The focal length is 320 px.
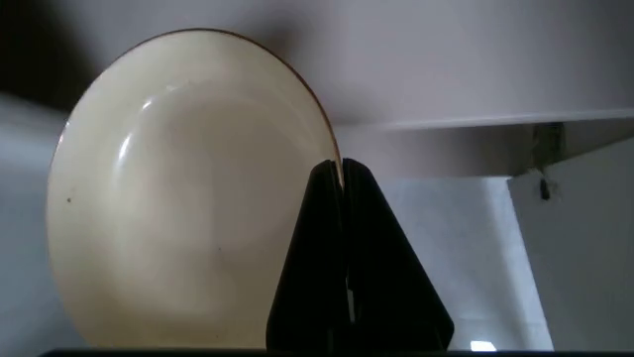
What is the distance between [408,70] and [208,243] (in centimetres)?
16.6

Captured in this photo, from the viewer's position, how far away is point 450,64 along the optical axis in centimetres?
21.1

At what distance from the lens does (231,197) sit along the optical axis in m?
0.171

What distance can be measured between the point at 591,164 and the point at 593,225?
0.220 ft

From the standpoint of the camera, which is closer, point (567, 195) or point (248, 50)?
point (248, 50)

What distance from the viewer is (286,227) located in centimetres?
16.4

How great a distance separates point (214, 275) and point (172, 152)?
0.070 m

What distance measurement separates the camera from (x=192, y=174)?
0.175 metres

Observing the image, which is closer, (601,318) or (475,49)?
(475,49)

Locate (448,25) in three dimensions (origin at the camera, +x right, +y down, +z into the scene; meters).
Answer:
(0.088, -0.101, 0.213)

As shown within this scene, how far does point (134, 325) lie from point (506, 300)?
2.006 ft

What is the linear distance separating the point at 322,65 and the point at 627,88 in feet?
0.648

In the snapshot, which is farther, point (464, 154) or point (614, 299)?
point (464, 154)

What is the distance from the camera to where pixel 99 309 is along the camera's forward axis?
6.25 inches

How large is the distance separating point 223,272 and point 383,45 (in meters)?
0.178

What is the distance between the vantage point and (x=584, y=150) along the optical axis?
32.9 centimetres

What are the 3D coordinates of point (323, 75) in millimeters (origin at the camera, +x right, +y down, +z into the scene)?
(6, -73, 232)

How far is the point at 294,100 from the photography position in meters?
0.150

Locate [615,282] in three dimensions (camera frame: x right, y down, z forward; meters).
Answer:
(0.299, 0.104, 0.319)

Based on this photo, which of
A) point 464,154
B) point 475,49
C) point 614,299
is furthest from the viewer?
point 464,154

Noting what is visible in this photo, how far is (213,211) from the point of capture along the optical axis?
173 mm

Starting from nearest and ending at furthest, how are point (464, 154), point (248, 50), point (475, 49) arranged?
point (248, 50) < point (475, 49) < point (464, 154)

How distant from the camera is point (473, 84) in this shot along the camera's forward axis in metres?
0.210
